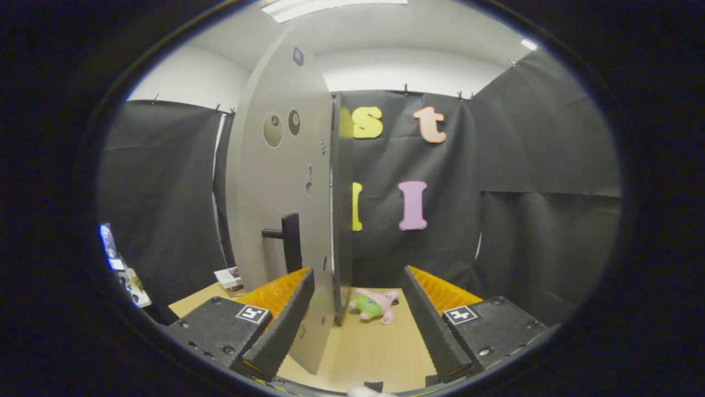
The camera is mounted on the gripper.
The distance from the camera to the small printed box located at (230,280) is 65.6 centimeters.
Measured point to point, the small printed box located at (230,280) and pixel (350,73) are 171.0 centimeters apart.
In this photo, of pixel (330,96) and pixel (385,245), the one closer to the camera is pixel (330,96).
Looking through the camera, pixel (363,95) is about 98.9 centimeters away.
